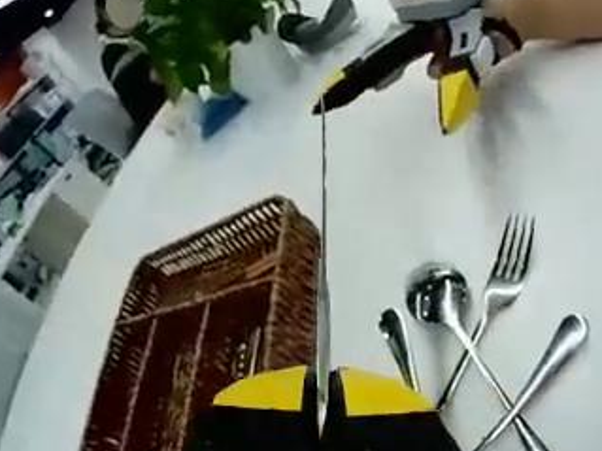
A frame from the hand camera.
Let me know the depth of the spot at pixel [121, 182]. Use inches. Approx. 40.8 in.
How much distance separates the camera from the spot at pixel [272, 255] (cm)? Approx. 40.3 cm.
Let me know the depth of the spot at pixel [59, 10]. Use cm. Approx. 381.8 cm.
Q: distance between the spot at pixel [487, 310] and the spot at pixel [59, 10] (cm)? Approx. 551.0 cm.
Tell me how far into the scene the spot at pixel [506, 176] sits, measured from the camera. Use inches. Approx. 11.5 in.
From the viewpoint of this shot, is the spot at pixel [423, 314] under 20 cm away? No.
